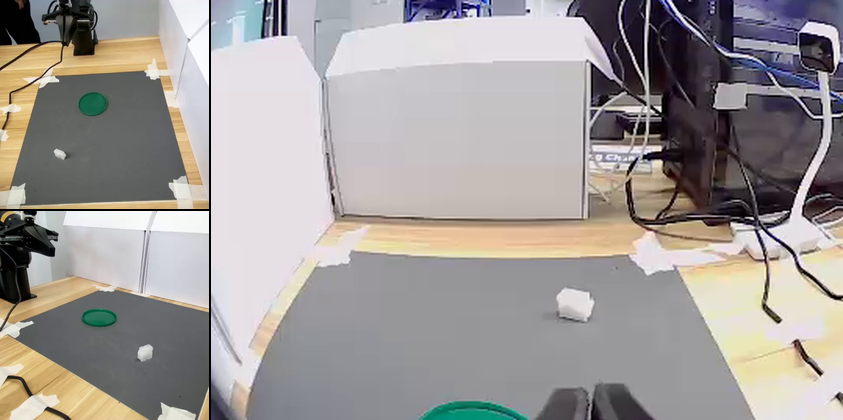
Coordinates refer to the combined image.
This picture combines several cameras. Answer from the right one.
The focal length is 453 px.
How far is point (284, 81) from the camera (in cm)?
35.7
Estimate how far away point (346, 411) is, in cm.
19.5
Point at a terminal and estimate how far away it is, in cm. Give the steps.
Location: (572, 304)
Opposite edges: (555, 302), (593, 308)
Span in pixels = √((593 − 555)² + (308 − 302)²) = 38 px
True span ≈ 3.1 cm
Distance from the camera = focal length × true span / span in pixels = 453 × 3.1 / 38 = 37.0 cm
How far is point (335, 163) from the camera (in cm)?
49.5
